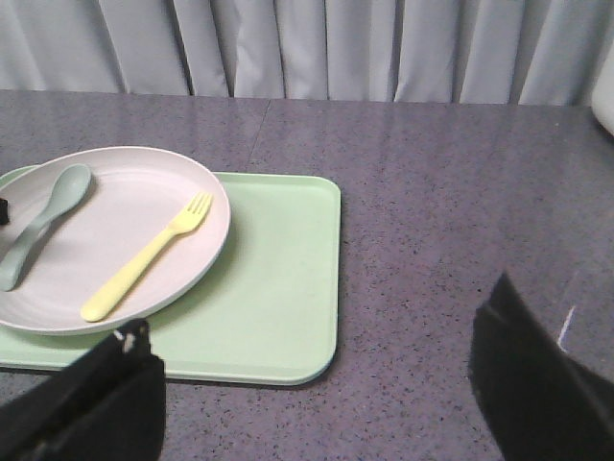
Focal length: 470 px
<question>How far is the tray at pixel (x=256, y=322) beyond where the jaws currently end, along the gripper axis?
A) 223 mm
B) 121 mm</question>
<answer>A</answer>
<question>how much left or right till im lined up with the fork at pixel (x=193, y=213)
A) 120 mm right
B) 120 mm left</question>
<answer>B</answer>
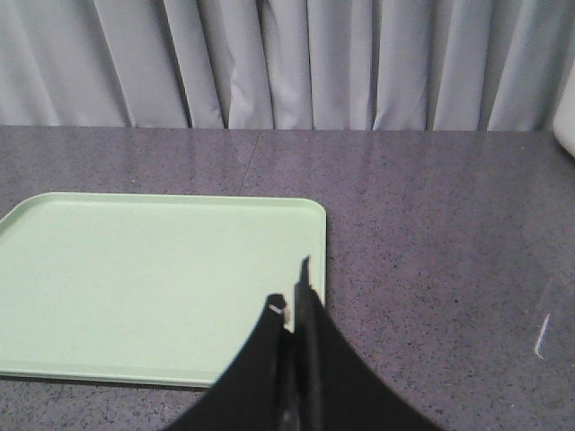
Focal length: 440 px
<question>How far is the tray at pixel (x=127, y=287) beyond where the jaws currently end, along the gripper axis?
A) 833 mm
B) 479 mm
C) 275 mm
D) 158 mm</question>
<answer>C</answer>
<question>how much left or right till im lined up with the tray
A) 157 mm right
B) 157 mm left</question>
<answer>B</answer>
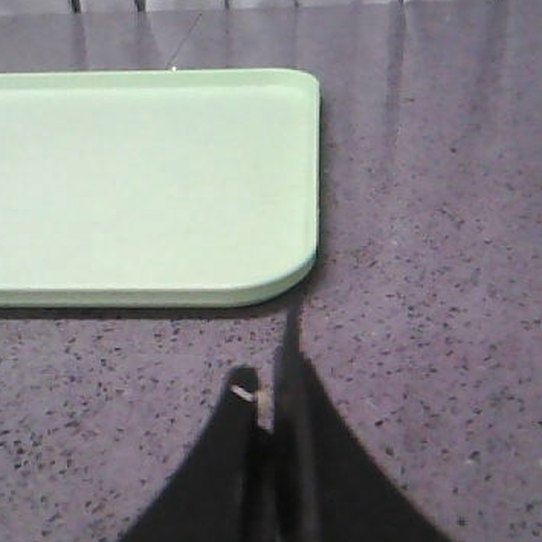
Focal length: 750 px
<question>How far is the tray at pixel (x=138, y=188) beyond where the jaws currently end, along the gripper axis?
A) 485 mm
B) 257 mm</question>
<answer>B</answer>
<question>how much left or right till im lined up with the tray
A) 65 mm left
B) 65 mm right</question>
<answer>A</answer>
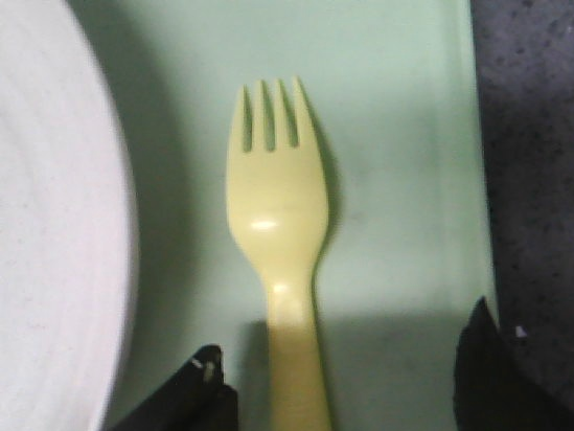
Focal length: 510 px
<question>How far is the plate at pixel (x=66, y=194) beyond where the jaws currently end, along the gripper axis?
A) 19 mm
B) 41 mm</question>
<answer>B</answer>
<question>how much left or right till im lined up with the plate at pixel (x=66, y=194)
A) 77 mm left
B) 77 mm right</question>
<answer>A</answer>
